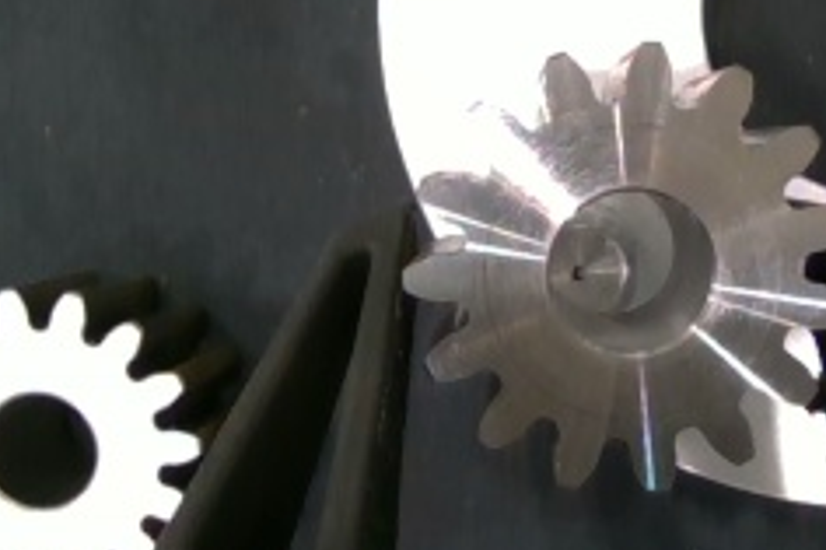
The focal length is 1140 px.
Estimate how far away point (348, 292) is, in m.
0.107
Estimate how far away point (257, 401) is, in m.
0.092
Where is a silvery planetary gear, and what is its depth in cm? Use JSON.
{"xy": [621, 250], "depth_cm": 10.7}
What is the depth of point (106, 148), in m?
0.163
